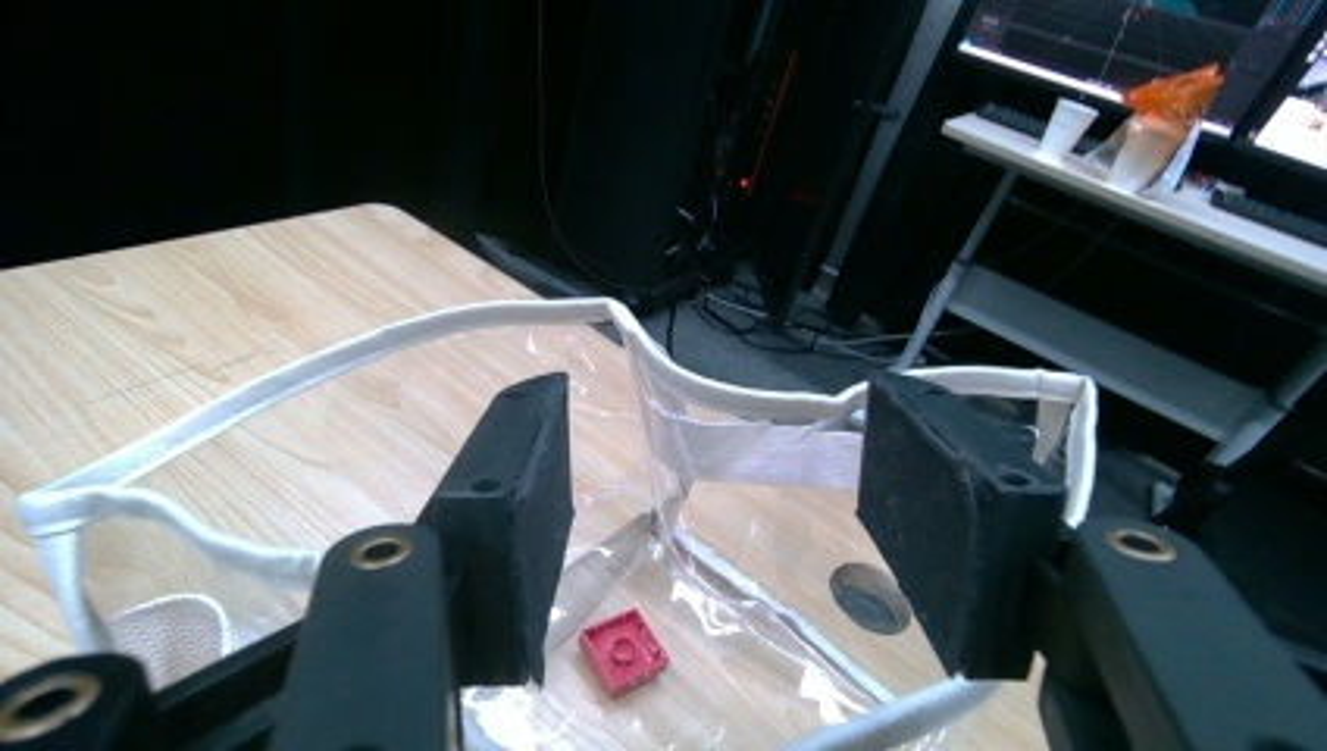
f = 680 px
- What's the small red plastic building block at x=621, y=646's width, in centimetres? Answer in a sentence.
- The width of the small red plastic building block at x=621, y=646 is 3.2cm.
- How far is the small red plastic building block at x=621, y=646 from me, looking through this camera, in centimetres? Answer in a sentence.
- The camera is separated from the small red plastic building block at x=621, y=646 by 31.9cm.
